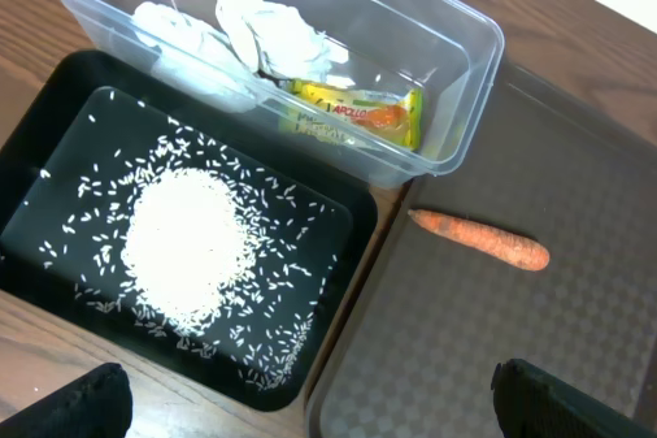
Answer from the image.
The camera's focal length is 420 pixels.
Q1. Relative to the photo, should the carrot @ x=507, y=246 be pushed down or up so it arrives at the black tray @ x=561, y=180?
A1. up

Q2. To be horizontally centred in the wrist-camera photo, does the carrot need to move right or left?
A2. left

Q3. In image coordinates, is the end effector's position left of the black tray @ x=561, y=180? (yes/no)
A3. yes

